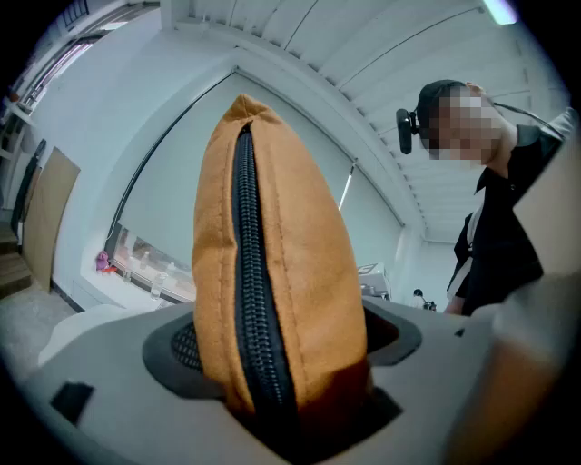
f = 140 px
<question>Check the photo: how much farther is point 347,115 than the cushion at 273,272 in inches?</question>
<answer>44.5 in</answer>
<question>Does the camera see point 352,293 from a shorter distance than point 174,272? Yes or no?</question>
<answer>Yes</answer>
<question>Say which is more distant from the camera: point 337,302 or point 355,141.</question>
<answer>Point 355,141</answer>
